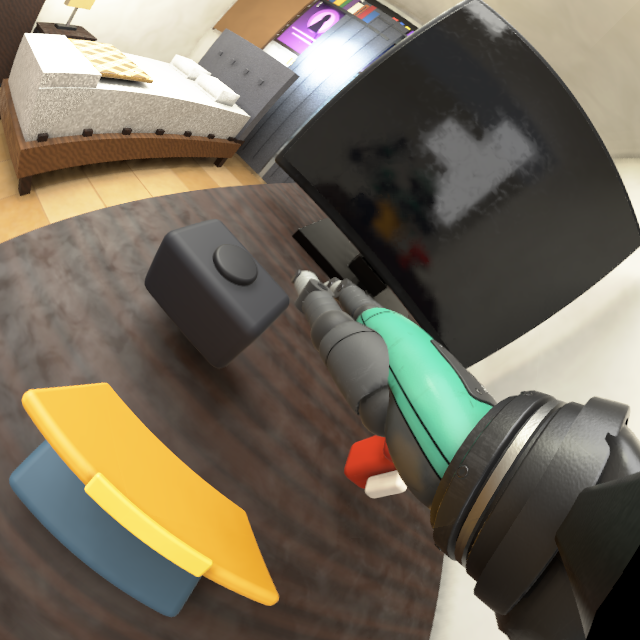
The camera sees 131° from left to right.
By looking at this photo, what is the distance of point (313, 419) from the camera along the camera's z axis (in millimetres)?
421

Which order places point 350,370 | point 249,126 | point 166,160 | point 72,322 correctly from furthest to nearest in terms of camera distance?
point 249,126
point 166,160
point 72,322
point 350,370

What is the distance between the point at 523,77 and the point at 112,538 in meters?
1.04

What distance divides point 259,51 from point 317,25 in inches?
35.35

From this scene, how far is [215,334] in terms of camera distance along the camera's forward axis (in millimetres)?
261

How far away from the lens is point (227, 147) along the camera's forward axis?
220.1 centimetres

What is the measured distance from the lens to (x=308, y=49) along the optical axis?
1977 mm

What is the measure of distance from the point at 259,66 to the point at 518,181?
2656mm

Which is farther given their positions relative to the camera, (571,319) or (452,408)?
(571,319)

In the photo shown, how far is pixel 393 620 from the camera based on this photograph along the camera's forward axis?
25.6 cm

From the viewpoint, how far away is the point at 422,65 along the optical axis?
1.458 ft

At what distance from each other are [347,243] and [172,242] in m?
0.73

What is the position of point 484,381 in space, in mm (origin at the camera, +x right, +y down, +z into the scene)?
(575, 215, 843)

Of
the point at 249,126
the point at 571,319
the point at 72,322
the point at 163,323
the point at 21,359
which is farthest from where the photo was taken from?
the point at 249,126

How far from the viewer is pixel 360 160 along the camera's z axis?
2.019 ft

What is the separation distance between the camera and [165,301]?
266 mm

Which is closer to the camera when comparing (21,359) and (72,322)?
(21,359)

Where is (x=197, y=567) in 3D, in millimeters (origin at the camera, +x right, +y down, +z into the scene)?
(-59, 118, 87)

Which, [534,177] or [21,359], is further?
[534,177]

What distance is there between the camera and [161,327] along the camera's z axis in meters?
0.32

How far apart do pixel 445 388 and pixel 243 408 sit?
0.31 m

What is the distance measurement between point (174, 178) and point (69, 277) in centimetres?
212.6

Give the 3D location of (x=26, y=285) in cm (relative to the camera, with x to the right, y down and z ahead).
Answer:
(-33.6, -4.0, 19.0)
